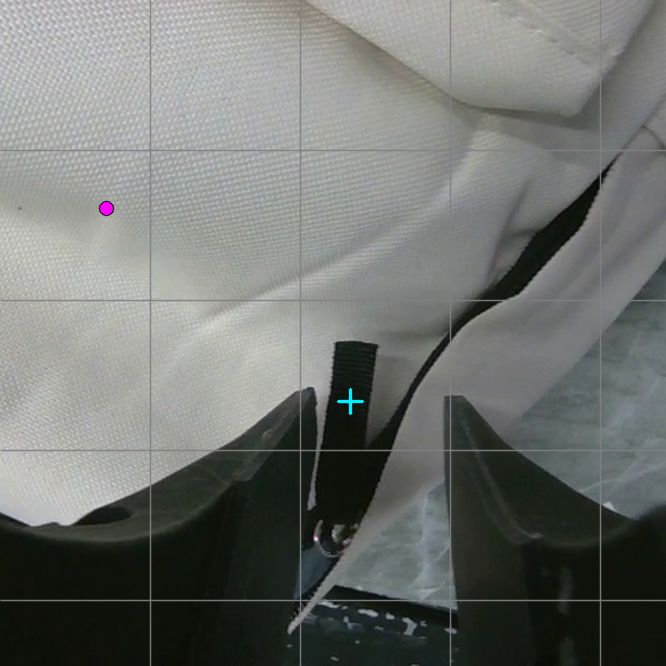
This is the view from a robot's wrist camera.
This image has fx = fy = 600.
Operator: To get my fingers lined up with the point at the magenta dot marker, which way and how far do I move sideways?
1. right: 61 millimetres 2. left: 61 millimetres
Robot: 2.
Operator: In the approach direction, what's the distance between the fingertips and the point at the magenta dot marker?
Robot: 26 millimetres.
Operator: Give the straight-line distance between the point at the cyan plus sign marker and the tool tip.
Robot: 10 millimetres.
